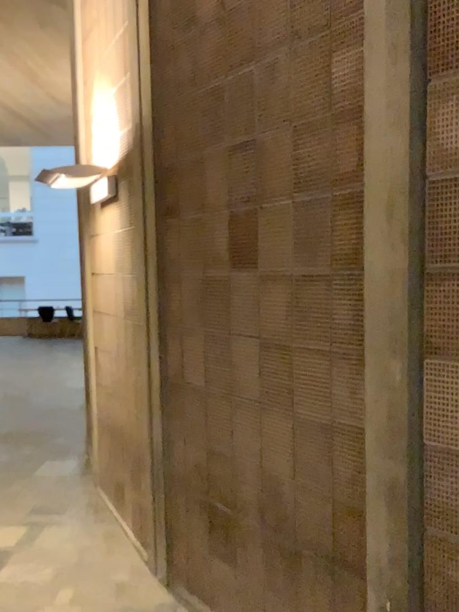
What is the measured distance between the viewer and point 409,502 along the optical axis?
2536 mm

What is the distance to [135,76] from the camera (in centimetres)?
443

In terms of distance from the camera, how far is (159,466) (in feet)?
14.2

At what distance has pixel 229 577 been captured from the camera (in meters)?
3.64

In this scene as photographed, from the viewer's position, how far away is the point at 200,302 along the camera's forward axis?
3.81m

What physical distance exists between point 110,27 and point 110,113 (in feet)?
1.40

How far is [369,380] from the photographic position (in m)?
2.63

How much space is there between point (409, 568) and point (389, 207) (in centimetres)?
106

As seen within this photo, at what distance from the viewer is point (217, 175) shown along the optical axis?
362 centimetres

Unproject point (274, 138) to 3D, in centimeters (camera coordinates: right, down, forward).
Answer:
(16, -59, 318)

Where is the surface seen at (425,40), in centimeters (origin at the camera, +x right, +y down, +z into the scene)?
(53, -72, 244)

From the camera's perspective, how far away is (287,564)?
3.20 meters

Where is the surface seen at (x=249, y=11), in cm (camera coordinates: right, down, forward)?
(8, -107, 330)

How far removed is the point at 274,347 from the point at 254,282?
287mm

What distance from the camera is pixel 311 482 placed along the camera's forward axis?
303 centimetres

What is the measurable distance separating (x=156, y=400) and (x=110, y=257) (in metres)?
1.02
